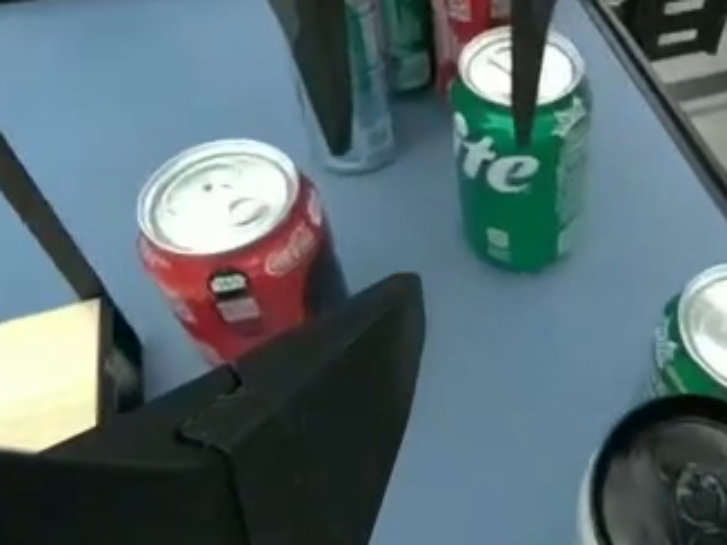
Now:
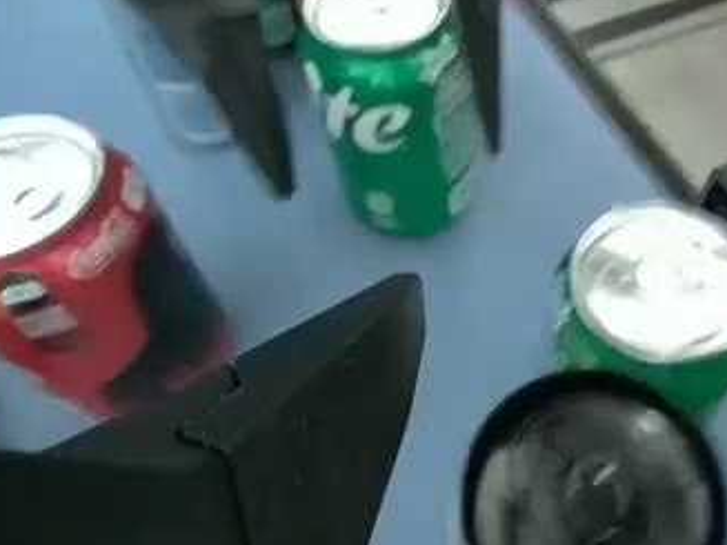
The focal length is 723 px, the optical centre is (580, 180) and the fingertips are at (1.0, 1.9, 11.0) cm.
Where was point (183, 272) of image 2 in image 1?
[337, 279]
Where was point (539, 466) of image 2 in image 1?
[650, 475]
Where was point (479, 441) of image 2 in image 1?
[605, 449]
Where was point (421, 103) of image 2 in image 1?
[549, 154]
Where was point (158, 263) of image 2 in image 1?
[324, 270]
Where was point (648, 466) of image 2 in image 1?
out of view
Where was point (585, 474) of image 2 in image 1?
[690, 482]
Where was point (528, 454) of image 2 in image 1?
[642, 465]
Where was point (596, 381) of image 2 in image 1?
[702, 406]
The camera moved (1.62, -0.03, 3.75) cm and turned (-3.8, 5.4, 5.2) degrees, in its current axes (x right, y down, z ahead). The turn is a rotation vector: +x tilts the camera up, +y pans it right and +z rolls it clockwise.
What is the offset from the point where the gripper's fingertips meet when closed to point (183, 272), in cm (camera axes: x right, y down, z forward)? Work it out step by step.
Match in image 1: (337, 279)
Lens distortion: small
Corrected for the turn = (337, 279) rotated by (3.8, -5.4, -5.2) degrees = (269, 259)
Parallax in x = 269 - 183 = 86 px
Pixels from centre = 269 - 580 = -311 px
Depth = (focal length * move right - pixels from centre * move ahead) / parallax = (723 * 1.62 - (-311) * 3.75) / 86 = (1171.26 - (-1166.25)) / 86 = 2337.51 / 86 = 27.2 cm
Right of the camera ≈ -15.1 cm
Down from the camera ≈ 3.5 cm
Offset = (right, down, depth) - fingertips = (-15.1, 3.5, 27.2) - (1.0, 1.9, 11.0) = (-16.1, 1.6, 16.2) cm
Between the fingers? no
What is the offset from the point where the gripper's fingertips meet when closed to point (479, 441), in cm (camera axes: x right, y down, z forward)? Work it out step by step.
Match in image 1: (605, 449)
Lens distortion: small
Corrected for the turn = (605, 449) rotated by (3.8, -5.4, -5.2) degrees = (559, 395)
Parallax in x = 559 - 479 = 80 px
Pixels from centre = 559 - 580 = -21 px
Depth = (focal length * move right - pixels from centre * move ahead) / parallax = (723 * 1.62 - (-21) * 3.75) / 80 = (1171.26 - (-78.75)) / 80 = 1250.01 / 80 = 15.6 cm
Right of the camera = (x - centre x) * depth / focal length = (479 - 580) * 15.6 / 723 = -2.2 cm
Down from the camera = (y - centre y) * depth / focal length = (441 - 180) * 15.6 / 723 = 5.6 cm
Offset = (right, down, depth) - fingertips = (-2.2, 5.6, 15.6) - (1.0, 1.9, 11.0) = (-3.2, 3.7, 4.6) cm
Between the fingers? no
